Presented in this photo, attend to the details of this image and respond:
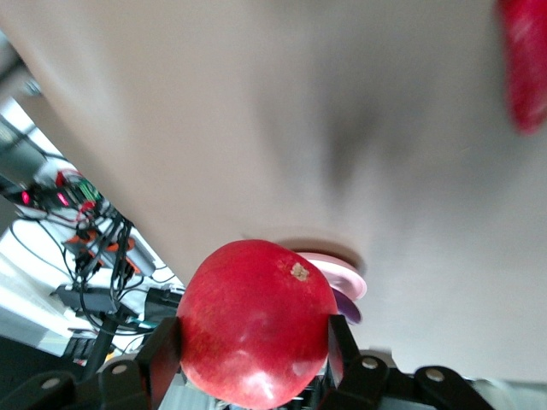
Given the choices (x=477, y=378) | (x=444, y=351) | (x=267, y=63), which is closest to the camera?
(x=267, y=63)

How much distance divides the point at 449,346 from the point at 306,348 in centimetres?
87.8

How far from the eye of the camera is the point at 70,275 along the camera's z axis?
71.7 centimetres

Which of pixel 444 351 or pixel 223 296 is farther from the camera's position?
pixel 444 351

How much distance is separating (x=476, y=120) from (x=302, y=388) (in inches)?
11.73

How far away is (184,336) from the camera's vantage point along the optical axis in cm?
14.0

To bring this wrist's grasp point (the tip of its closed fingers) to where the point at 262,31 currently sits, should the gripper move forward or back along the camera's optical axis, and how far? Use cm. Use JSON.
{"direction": "forward", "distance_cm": 10.6}

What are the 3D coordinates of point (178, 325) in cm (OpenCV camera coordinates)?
(-4.4, 5.4, 14.8)

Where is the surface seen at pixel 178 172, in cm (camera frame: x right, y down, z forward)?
(-12.3, -4.2, 41.9)

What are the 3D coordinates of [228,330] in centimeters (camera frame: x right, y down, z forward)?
(-1.8, 4.8, 12.9)

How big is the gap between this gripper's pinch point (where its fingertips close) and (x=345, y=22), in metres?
0.23

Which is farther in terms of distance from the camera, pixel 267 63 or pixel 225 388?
pixel 267 63

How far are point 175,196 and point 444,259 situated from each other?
41.7cm

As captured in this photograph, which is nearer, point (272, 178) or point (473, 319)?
point (272, 178)

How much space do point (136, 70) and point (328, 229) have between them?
31.7cm

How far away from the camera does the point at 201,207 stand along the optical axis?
47.3 centimetres

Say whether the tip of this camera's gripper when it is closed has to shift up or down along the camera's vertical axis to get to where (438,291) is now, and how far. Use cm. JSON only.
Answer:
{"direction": "down", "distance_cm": 9.7}

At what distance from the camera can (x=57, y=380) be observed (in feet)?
0.33

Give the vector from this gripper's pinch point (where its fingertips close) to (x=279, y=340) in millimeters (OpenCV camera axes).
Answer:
(13, -7, -35)

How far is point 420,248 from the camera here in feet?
1.64

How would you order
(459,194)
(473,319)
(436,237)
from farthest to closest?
(473,319) > (436,237) > (459,194)

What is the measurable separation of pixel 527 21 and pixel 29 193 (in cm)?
60.2

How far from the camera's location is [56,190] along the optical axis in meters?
0.47

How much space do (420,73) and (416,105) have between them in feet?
0.11

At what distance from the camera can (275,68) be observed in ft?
0.97

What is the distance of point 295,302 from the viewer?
0.14 metres

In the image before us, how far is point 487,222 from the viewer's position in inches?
17.02
